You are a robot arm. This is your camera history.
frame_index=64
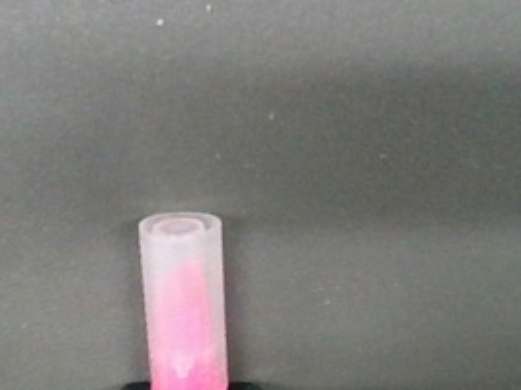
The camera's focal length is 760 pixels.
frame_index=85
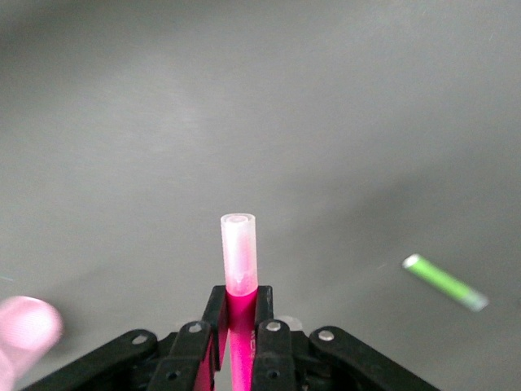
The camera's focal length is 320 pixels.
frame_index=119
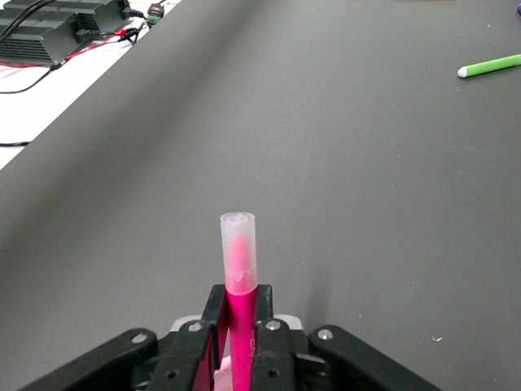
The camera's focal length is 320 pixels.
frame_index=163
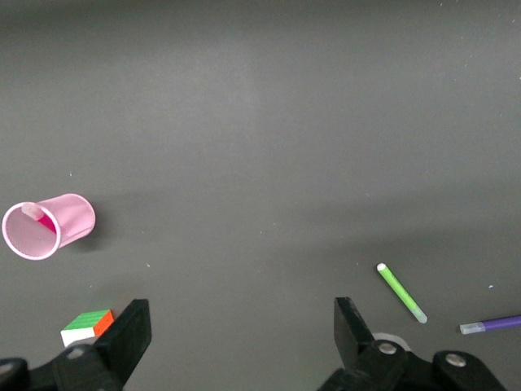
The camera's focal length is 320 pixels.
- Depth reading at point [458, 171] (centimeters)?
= 50
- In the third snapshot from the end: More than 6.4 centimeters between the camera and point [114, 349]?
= yes
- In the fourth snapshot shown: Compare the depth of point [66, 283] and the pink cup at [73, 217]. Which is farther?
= point [66, 283]
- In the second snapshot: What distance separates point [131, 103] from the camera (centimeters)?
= 40
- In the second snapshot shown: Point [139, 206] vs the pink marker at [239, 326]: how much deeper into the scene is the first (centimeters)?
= 27
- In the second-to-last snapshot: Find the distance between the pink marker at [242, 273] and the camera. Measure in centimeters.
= 14
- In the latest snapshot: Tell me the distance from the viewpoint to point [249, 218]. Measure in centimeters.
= 54
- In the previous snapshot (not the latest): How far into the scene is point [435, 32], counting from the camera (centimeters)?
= 58
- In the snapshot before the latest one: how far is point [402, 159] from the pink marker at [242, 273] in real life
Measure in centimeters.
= 31
